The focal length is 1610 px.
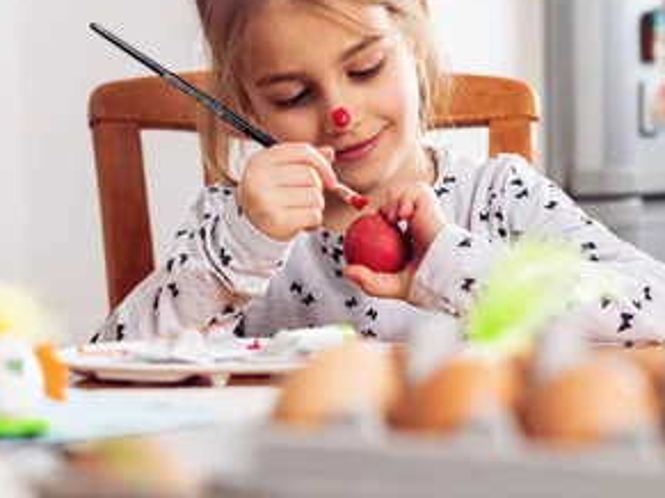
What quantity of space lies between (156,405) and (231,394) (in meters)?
0.06

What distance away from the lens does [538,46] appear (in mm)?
2785

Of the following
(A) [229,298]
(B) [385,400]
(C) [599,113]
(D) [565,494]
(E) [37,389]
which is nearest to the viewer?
(D) [565,494]

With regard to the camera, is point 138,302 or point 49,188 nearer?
point 138,302

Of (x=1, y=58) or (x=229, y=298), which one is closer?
(x=229, y=298)

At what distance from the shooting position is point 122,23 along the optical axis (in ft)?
9.58

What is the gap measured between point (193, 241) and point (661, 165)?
4.67ft

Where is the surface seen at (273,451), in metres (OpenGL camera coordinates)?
(-0.02, -0.06, -0.44)

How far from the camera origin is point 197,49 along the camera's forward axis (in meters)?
2.72

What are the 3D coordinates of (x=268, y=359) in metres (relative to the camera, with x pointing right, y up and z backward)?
(-0.04, -0.07, -1.00)

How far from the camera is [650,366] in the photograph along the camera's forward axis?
0.54 metres

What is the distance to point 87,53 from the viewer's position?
300 cm

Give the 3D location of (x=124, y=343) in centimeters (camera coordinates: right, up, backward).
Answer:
(-15, -7, -113)

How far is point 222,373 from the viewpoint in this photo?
96 cm

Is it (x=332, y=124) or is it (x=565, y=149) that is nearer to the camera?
(x=332, y=124)

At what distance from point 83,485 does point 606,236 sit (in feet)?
3.79

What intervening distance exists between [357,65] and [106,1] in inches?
57.5

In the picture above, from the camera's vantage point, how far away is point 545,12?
2.79 metres

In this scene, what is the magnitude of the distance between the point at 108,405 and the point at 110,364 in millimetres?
117

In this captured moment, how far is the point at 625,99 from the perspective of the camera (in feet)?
9.05

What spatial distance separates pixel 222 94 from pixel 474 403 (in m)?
1.28

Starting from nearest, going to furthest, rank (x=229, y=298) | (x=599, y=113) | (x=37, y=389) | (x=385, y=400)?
1. (x=385, y=400)
2. (x=37, y=389)
3. (x=229, y=298)
4. (x=599, y=113)

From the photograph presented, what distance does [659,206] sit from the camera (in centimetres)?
285
